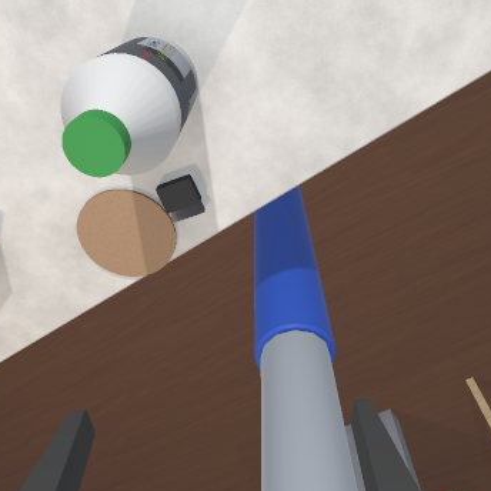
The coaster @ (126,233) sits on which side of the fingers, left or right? Left
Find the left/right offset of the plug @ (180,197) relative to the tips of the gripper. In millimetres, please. 52 millimetres to the left
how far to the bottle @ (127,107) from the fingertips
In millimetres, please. 178 millimetres
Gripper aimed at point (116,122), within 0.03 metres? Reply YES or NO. NO
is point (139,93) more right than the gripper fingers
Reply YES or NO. NO
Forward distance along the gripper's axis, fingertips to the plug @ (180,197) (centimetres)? 28.9 centimetres
